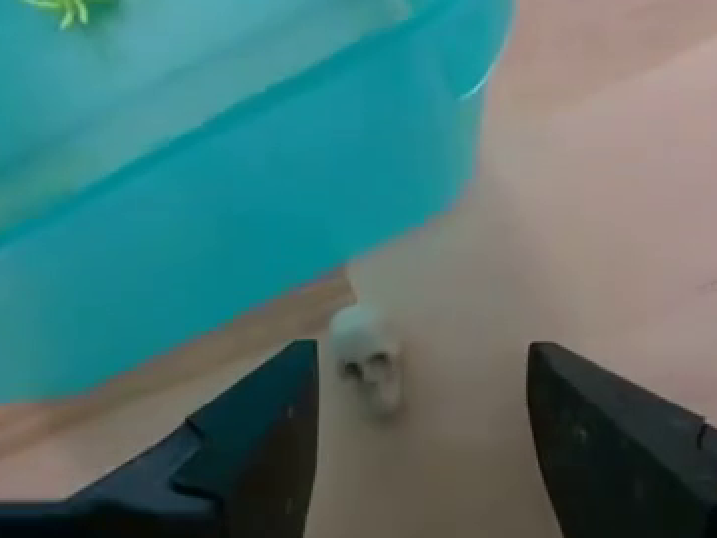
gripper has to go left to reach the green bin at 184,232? Yes
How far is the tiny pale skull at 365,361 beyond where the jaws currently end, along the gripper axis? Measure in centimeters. 1.0 cm
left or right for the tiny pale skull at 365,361 Left
